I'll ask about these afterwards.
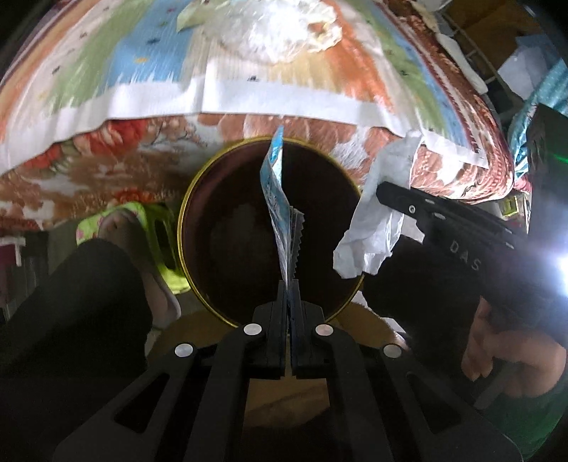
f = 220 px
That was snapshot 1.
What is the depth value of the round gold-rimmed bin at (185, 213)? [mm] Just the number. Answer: 214
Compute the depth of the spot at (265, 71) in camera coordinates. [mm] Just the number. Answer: 204
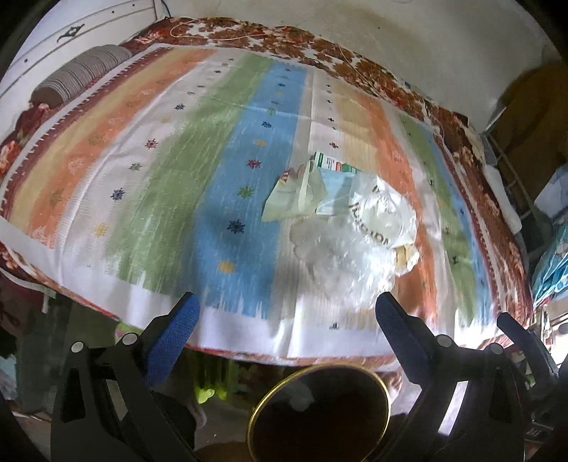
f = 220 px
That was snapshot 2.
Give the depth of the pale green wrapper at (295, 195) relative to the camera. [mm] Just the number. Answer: 276
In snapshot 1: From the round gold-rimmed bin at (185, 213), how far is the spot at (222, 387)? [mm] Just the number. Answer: 199
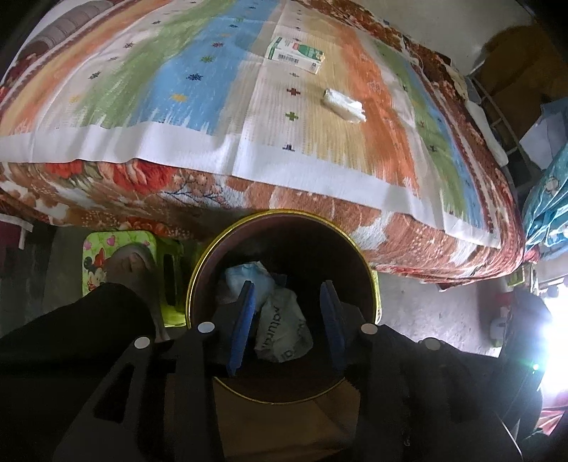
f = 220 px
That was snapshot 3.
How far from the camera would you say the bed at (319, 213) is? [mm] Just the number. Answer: 268
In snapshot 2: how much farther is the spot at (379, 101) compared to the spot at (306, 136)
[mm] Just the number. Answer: 283
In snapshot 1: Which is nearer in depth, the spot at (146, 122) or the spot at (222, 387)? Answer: spot at (222, 387)
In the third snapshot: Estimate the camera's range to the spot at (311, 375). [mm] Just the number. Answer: 268
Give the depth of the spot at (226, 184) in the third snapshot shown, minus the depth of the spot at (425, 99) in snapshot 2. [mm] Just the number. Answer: -605
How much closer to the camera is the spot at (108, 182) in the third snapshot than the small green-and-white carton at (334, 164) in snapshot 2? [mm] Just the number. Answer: 167
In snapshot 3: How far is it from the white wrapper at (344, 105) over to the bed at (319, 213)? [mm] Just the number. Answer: 162
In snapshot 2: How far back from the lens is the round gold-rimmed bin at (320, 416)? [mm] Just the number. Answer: 390
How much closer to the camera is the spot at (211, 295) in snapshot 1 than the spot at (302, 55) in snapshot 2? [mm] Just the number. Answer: 457
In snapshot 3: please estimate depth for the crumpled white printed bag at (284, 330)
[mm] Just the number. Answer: 369
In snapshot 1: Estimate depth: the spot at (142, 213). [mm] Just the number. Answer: 425
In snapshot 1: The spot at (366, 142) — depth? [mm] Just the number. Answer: 279
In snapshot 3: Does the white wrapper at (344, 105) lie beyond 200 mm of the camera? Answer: Yes.
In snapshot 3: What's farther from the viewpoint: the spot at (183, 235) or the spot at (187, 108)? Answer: spot at (183, 235)
